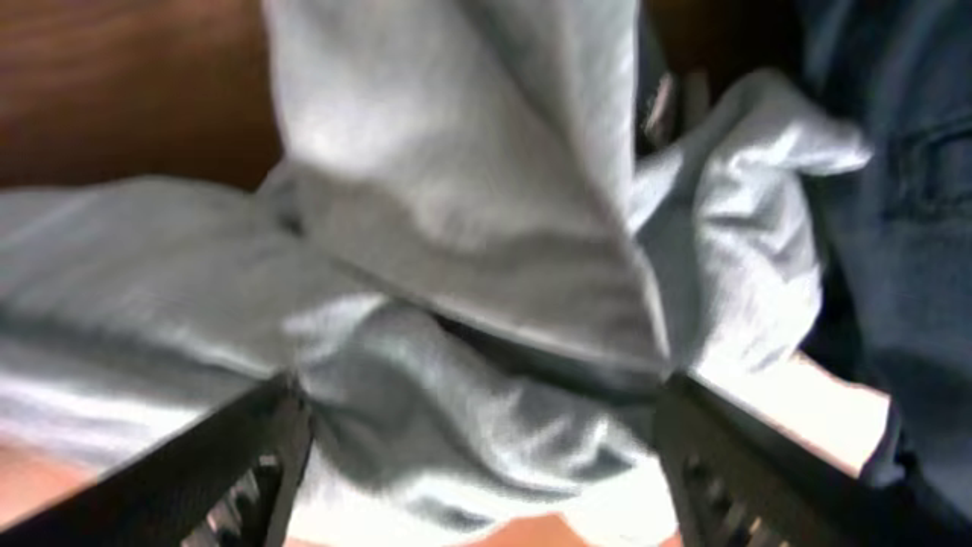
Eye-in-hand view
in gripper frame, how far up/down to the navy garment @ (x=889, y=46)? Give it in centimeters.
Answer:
7.1 up
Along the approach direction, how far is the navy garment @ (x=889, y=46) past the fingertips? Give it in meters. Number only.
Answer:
0.017
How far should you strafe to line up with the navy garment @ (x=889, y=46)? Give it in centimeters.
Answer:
6.7 right
